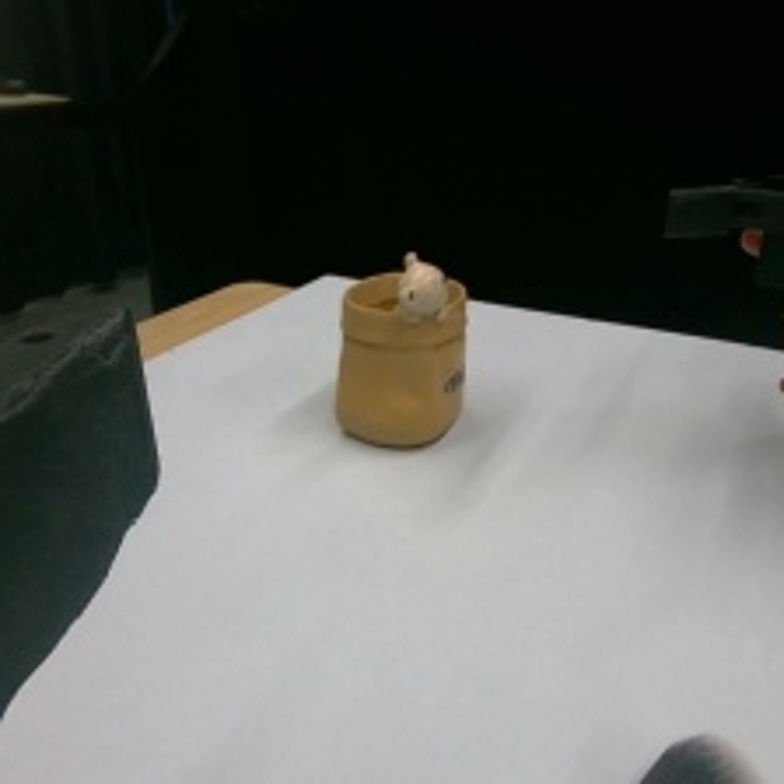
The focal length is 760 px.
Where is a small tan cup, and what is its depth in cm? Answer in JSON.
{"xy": [404, 358], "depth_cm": 40.7}
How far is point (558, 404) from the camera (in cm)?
48.9
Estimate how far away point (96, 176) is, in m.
2.515
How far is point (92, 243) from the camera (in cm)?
254.8
